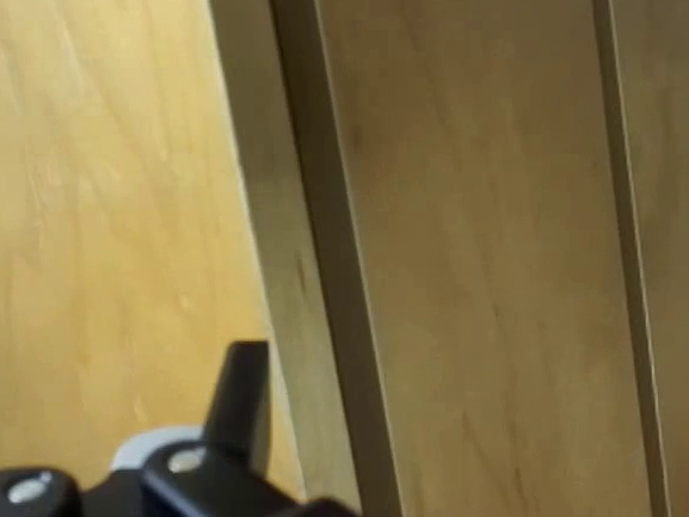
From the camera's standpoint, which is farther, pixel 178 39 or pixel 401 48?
pixel 401 48

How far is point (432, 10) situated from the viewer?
0.300 metres

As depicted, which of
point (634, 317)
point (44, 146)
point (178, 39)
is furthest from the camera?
point (634, 317)

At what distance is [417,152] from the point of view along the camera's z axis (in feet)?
0.951

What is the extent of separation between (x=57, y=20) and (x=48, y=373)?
0.398 feet

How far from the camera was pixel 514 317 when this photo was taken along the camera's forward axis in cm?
34.2

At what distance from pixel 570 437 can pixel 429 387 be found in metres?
0.121

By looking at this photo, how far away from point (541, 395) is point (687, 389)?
0.647 feet

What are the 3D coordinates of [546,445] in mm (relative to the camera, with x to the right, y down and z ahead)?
(84, 78, 362)

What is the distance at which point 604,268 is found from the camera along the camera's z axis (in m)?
0.420

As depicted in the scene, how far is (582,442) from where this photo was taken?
0.392m

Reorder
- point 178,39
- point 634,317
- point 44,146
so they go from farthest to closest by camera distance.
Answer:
point 634,317 > point 44,146 > point 178,39

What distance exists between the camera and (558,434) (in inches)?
14.62

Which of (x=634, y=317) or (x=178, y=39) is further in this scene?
(x=634, y=317)

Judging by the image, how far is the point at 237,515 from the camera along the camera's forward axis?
100 mm

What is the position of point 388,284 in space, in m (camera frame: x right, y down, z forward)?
(0.014, 0.008, 0.273)

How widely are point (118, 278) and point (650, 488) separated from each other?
321 mm

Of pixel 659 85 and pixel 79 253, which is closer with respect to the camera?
pixel 79 253

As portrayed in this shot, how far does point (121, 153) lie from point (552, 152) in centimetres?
19.8

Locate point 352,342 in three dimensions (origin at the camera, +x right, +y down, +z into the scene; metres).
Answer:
(0.002, 0.025, 0.258)

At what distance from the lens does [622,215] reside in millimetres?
443

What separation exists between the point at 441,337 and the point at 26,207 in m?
0.145

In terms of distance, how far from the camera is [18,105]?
0.277 meters
